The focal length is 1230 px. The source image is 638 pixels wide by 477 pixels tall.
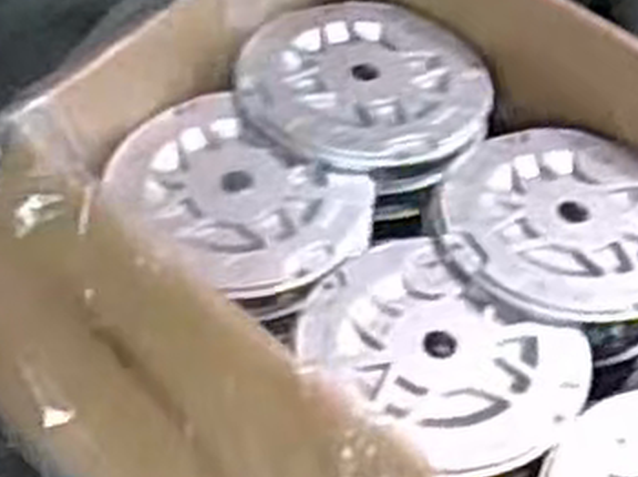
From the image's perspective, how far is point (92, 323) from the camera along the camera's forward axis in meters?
0.569

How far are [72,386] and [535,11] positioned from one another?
32.9cm

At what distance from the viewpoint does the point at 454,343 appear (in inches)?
22.83

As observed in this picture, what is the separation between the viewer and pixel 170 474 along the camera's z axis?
54.6 cm

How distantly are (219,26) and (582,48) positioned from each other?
200mm

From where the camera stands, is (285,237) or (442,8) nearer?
(285,237)

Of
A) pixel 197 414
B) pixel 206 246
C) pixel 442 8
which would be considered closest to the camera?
pixel 197 414

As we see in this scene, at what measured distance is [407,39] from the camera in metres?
0.705

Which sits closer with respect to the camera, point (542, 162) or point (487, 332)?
point (487, 332)

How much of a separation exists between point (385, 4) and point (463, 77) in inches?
2.84

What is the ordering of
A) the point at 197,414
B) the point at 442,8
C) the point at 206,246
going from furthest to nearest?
the point at 442,8
the point at 206,246
the point at 197,414

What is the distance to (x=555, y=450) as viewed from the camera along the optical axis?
0.538m

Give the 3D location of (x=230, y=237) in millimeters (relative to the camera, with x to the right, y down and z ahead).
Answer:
(-44, 0, 611)

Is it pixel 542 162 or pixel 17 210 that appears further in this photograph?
pixel 542 162

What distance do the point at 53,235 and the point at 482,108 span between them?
0.242 meters

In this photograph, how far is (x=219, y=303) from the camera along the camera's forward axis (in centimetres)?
52.9

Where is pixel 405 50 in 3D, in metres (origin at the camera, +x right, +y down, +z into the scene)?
(0.049, -0.106, 0.701)

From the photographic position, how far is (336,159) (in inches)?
25.28

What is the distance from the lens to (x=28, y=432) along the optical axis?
1.921 ft

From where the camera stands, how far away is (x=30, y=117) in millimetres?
599

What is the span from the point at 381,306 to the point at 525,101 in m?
0.188

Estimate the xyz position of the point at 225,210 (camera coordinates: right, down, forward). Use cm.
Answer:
(-4.7, -1.4, 62.4)

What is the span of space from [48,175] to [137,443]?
0.132 metres
